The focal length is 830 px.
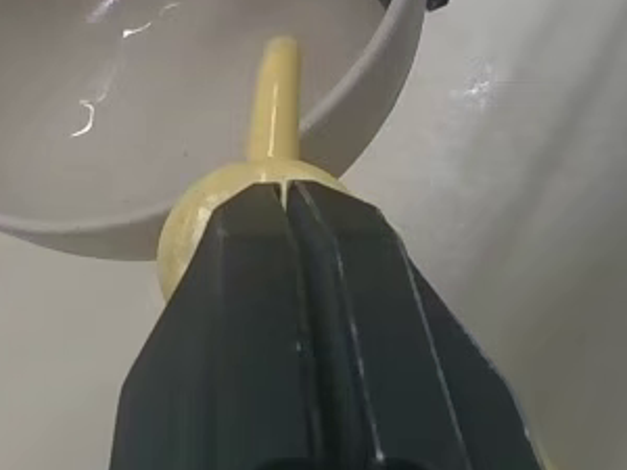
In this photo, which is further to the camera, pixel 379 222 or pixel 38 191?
pixel 38 191

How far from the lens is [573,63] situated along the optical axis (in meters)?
0.382

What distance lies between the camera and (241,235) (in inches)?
2.90

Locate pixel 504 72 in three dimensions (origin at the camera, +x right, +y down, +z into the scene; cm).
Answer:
(8.9, -7.7, 38.9)

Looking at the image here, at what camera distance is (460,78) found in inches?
15.42

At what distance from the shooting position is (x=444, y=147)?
376mm

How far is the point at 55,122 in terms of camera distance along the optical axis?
211 millimetres

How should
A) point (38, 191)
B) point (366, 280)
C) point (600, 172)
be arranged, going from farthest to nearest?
point (600, 172) → point (38, 191) → point (366, 280)

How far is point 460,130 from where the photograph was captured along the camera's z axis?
378mm

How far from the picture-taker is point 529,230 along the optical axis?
1.142 feet

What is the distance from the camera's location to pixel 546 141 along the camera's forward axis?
1.202 ft

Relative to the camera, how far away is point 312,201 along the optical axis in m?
0.082

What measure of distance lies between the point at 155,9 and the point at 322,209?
16.3 cm

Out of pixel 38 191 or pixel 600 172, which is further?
pixel 600 172

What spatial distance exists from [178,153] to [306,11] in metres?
0.051

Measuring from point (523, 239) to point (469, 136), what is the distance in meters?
0.056

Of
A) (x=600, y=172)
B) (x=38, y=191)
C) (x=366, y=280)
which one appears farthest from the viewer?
(x=600, y=172)

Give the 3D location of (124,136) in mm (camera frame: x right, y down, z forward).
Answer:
(-48, -25, 206)

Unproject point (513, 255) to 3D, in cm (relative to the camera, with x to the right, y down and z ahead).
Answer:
(8.0, 0.8, 34.4)

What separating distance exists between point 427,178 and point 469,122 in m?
0.035

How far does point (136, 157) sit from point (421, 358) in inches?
5.70

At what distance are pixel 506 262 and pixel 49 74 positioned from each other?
0.668 feet
